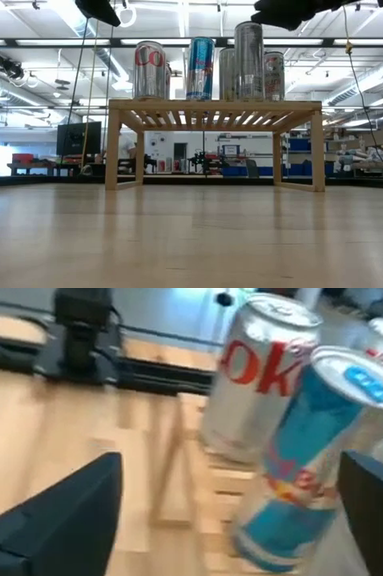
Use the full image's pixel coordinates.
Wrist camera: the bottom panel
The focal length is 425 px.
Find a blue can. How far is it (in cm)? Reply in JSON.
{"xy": [316, 451], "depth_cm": 20.9}
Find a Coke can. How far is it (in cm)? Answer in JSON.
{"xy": [254, 379], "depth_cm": 29.7}
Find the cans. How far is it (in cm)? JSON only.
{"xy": [294, 499], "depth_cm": 22.6}
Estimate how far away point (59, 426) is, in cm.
57.9
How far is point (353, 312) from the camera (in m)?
4.198
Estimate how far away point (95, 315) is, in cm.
61.6
